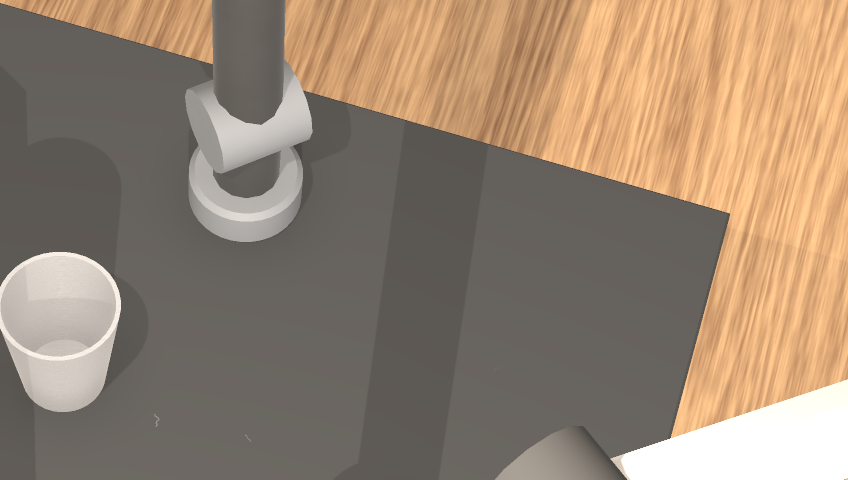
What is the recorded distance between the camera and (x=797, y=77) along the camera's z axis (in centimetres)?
287.7

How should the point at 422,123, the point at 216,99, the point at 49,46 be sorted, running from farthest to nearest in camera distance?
the point at 422,123
the point at 49,46
the point at 216,99

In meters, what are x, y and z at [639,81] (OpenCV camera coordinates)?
(0.238, -0.175, 2.856)

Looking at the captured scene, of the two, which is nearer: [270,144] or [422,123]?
[270,144]

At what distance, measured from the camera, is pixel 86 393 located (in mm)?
1664

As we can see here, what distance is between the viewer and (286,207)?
1.738m

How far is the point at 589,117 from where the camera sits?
282.7 centimetres

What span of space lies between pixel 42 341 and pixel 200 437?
0.123 metres

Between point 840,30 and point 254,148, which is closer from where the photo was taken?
point 254,148

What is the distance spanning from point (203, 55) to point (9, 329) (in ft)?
3.991

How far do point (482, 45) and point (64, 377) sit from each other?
1.309m

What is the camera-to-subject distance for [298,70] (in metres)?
2.826

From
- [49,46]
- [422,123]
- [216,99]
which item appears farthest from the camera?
[422,123]

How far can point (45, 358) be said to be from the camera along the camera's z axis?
1595 millimetres

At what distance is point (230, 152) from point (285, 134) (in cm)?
3.9

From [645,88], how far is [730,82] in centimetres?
9.7

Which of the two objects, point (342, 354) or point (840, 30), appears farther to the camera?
point (840, 30)

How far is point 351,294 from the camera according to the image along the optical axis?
174.4 cm

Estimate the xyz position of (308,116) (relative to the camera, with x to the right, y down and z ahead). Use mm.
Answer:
(-75, -80, 1674)

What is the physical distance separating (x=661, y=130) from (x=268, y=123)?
121.8 cm

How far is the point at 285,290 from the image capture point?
1741mm

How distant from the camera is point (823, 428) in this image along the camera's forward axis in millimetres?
1192

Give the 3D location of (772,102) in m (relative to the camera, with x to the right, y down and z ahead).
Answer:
(0.385, -0.152, 2.857)
